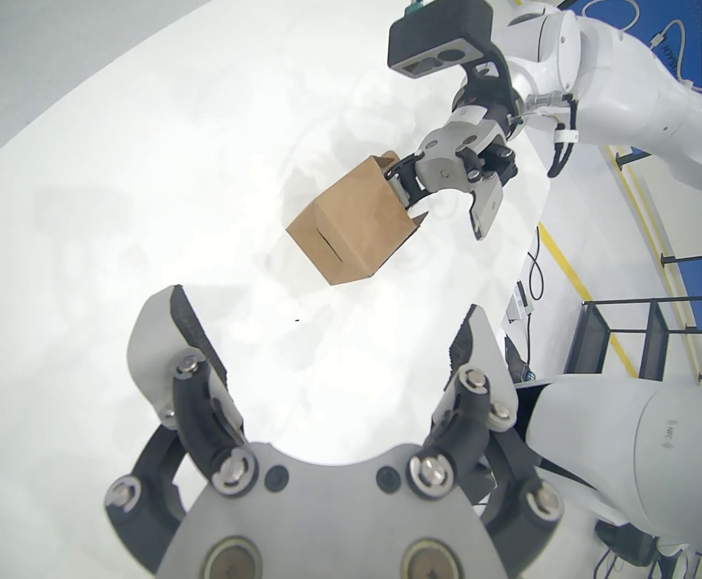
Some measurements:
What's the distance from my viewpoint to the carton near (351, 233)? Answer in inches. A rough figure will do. Approximately 9 in
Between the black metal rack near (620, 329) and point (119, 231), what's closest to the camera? Point (119, 231)
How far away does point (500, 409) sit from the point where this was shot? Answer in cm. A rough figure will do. Approximately 8 cm
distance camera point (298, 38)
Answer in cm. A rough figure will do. Approximately 30 cm
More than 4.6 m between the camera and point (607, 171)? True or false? False
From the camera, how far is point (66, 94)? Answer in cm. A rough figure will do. Approximately 20 cm
